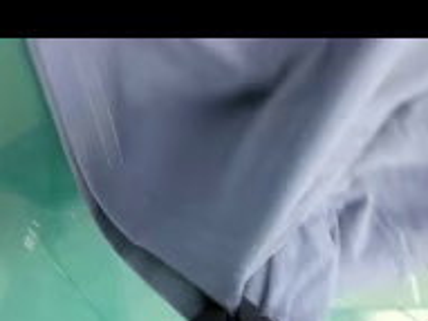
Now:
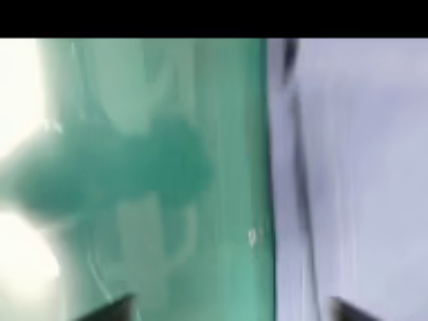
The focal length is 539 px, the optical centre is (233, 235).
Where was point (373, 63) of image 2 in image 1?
out of view
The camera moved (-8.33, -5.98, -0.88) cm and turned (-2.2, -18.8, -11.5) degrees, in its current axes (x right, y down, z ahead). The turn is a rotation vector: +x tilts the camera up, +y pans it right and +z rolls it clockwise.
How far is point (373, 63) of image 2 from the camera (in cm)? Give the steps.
Match in image 1: out of view, so can't triangulate
Estimated depth ≈ 25.0 cm
